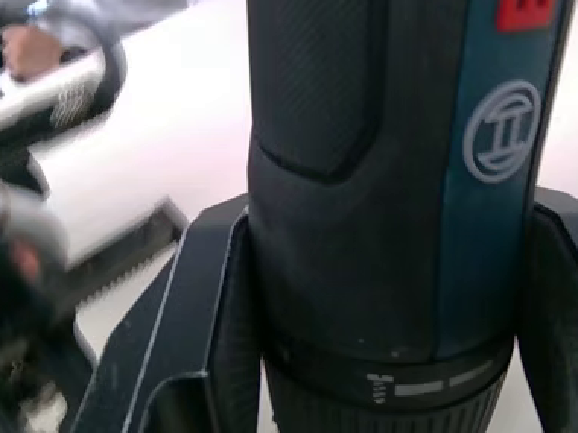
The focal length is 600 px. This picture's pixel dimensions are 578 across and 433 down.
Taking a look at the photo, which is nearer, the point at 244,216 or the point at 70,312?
the point at 244,216

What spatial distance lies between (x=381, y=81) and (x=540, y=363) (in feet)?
0.140

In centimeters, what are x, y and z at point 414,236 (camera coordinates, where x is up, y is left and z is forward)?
(-0.2, -1.4, 6.4)

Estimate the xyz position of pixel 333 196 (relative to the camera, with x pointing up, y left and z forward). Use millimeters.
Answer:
(2, -5, 65)

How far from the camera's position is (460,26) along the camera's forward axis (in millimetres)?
55

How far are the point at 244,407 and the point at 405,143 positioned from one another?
0.037m

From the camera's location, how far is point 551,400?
2.79 inches

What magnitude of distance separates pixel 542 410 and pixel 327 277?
0.033 m

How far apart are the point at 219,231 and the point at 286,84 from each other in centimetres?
2.4

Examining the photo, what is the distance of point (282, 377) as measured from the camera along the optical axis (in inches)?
3.37

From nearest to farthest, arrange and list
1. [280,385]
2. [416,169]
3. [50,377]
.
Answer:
[416,169] → [280,385] → [50,377]

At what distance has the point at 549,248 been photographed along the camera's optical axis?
71 millimetres

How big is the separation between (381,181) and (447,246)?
0.011 meters

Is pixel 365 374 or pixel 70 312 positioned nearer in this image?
pixel 365 374

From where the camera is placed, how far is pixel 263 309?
8.3cm

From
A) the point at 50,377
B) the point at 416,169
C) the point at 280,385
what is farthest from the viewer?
the point at 50,377

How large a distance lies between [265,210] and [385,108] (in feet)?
0.071

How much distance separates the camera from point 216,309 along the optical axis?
2.60 inches

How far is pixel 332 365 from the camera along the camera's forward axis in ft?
0.250

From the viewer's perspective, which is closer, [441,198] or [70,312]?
[441,198]

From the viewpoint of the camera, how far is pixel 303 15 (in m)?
0.060

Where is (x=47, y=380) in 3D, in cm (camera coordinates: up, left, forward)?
(-4.1, 6.1, 15.6)

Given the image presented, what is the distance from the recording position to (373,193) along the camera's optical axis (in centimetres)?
6.3
